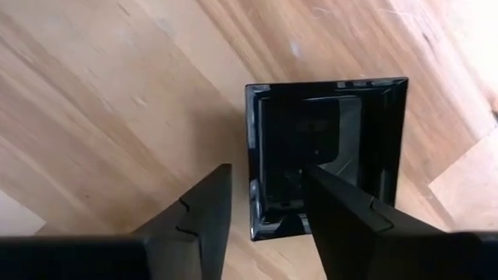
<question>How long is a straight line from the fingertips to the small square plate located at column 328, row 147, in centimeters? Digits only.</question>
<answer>2.7</answer>
